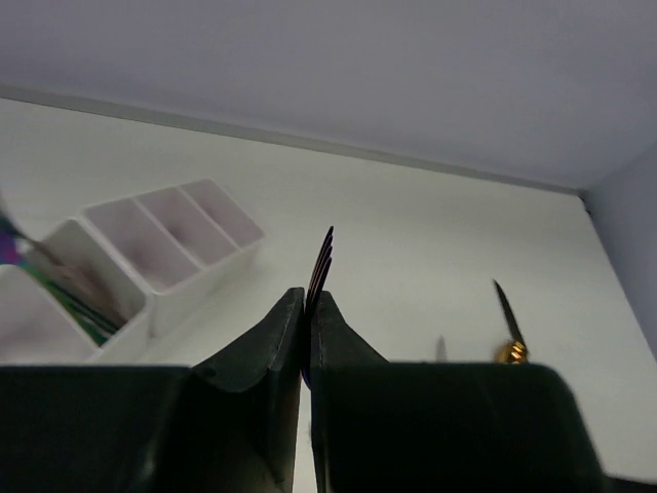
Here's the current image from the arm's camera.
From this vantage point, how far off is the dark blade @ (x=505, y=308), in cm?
roughly 60.0 cm

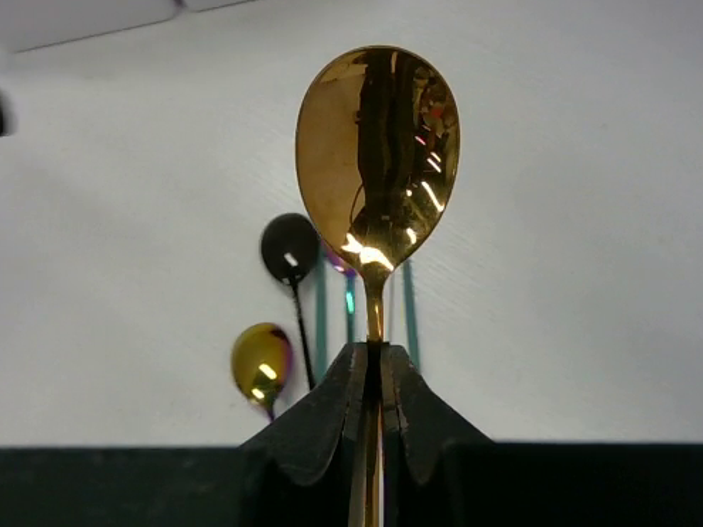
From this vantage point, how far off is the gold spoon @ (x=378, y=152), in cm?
roughly 13.5 cm

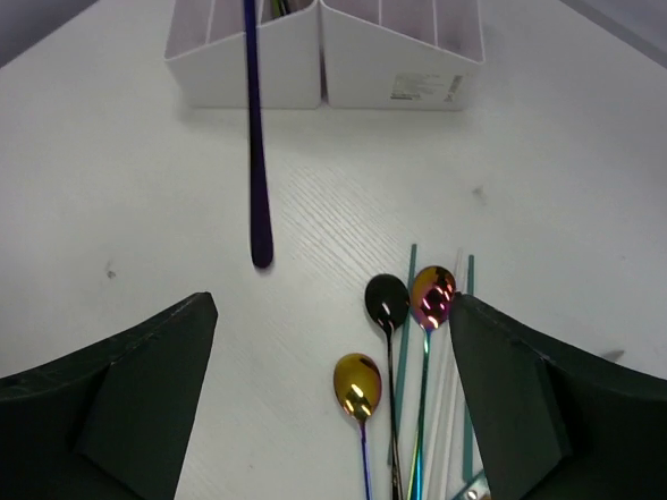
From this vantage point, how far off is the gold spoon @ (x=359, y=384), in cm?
roughly 36.1 cm

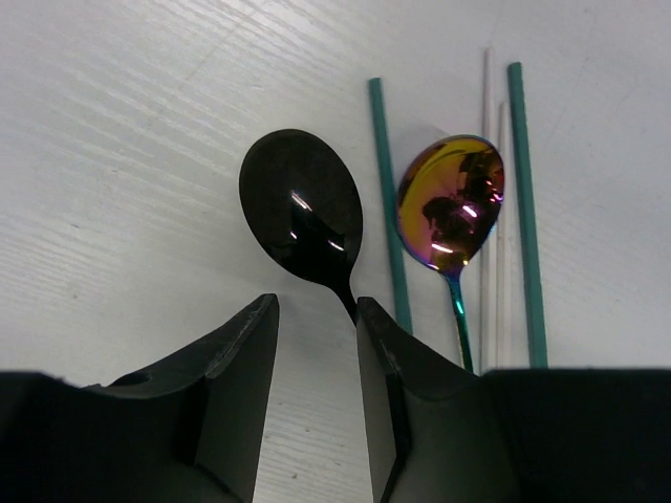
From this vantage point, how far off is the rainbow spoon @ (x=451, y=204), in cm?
roughly 13.1 cm

